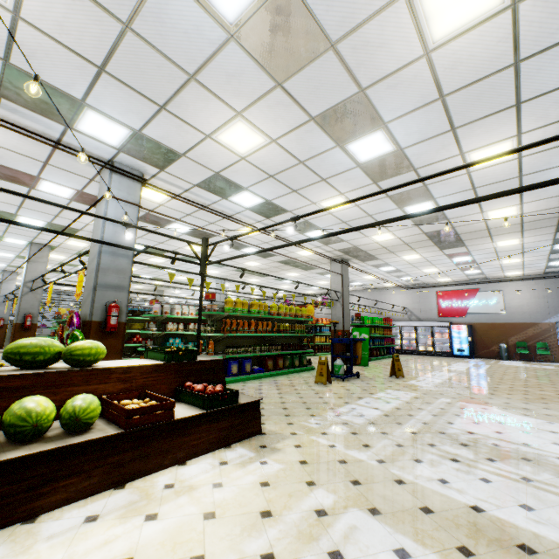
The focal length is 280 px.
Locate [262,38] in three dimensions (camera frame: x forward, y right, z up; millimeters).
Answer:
(3480, -212, 2996)

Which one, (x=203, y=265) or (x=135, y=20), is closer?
(x=135, y=20)

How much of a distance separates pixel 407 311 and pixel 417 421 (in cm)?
1782

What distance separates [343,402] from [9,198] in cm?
1051

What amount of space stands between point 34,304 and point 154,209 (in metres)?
8.17

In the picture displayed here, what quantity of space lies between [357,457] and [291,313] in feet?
23.3

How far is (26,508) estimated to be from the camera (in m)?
2.11

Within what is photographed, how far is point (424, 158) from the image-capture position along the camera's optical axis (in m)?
5.79

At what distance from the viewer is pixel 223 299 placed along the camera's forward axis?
64.2ft

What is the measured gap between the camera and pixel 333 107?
178 inches

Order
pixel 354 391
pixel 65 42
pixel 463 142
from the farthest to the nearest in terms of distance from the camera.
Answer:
pixel 354 391 → pixel 463 142 → pixel 65 42

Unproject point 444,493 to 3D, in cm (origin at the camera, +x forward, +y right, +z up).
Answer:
(257, 151, -196)

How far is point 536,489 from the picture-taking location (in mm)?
2656

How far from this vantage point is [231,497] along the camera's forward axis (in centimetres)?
244

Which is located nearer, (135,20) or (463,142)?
(135,20)

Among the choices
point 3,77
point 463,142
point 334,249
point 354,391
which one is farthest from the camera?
point 334,249

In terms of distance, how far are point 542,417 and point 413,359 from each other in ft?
38.3

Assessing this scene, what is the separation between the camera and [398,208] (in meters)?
8.10

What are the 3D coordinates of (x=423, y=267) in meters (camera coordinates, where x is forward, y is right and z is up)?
(15.27, 7.85, 0.64)

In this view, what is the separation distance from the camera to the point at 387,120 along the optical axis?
4766 mm

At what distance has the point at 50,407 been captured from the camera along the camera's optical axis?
2.45 meters

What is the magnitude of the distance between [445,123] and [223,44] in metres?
3.80

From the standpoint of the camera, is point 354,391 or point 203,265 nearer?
point 203,265
